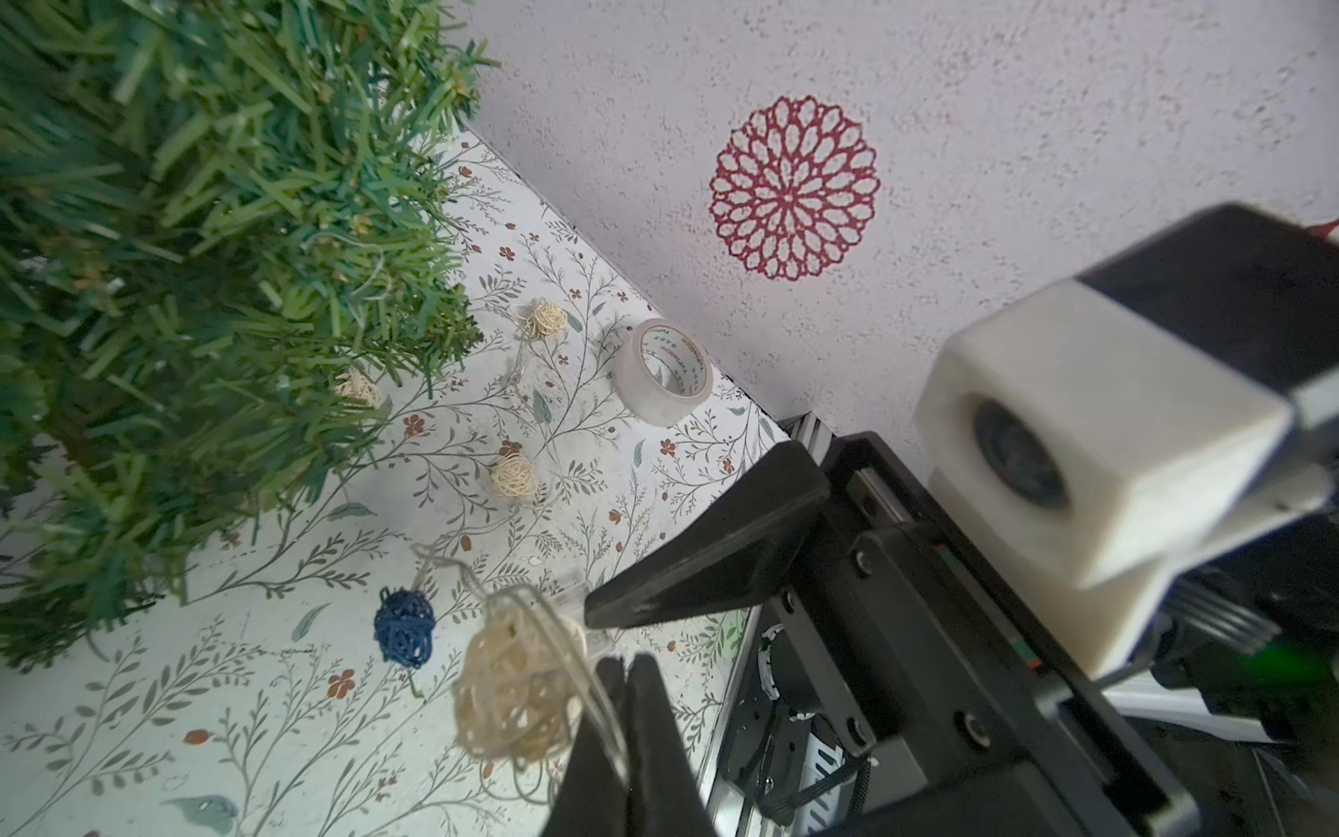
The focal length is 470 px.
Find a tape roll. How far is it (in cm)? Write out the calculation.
Position in the image: (662, 399)
Edges: (627, 340), (695, 408)
Span in the image = √((695 − 627)² + (408 − 340)²) = 96 px
Real span ≈ 9.0 cm
Depth = focal length × real span / span in the image = 470 × 9.0 / 96 = 44.1 cm
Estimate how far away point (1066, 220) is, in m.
0.404
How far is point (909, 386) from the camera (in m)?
0.548
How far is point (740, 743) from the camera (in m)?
0.365
